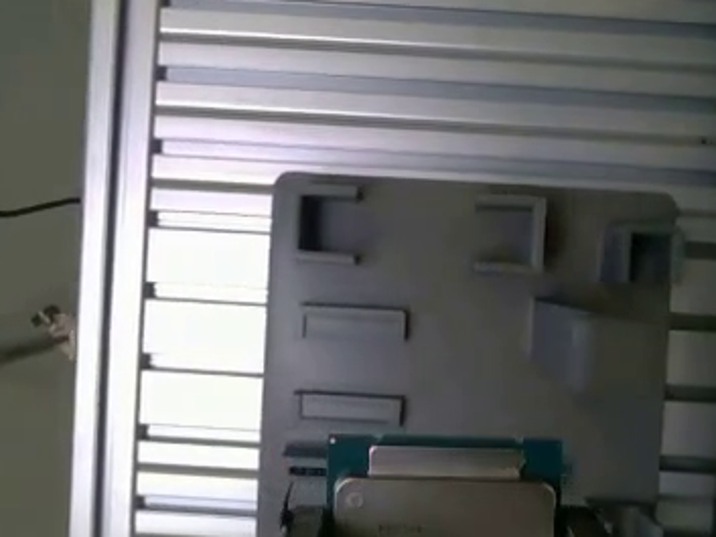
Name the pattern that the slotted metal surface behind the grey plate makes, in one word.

Stripes

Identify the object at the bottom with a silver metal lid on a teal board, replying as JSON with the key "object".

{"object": "cpu"}

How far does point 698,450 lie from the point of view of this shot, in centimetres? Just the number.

43.3

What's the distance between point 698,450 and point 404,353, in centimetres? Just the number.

17.2

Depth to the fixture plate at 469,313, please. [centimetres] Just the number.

43.1

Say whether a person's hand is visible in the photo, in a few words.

No, no hand is visible.

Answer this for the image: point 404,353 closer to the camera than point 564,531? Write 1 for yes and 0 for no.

0

